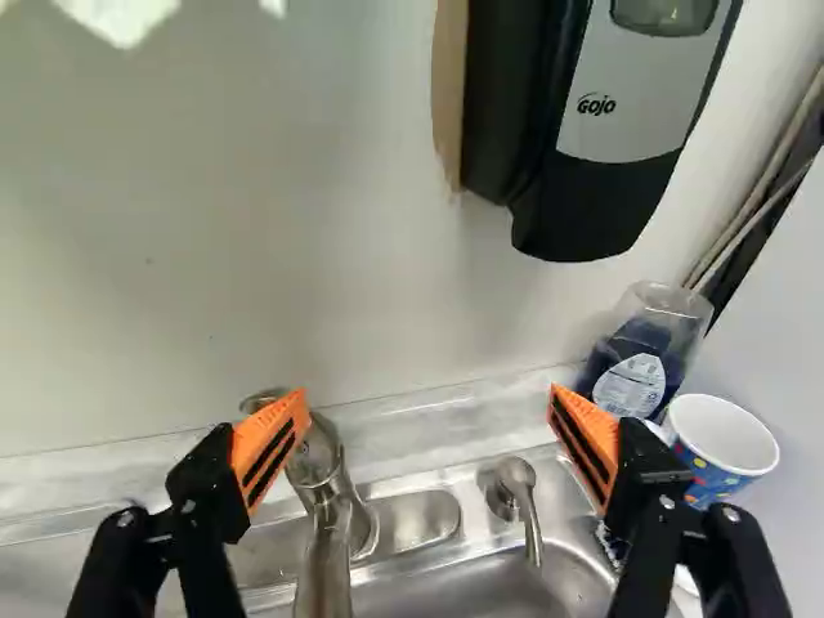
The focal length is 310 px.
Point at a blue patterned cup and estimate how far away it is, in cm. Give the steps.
Location: (728, 444)
Edges: (710, 396), (738, 491)
Size in the image = √((738 - 710)² + (491 - 396)²) = 99 px
True size ≈ 8.8 cm
Depth = focal length × true size / size in the image = 310 × 8.8 / 99 = 27.6 cm
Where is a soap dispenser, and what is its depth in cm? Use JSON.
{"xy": [618, 142], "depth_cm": 15.5}
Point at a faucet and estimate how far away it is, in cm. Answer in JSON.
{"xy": [328, 516], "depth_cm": 23.4}
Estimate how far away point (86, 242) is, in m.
0.214
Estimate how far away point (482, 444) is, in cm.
42.7
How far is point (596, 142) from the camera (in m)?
0.154
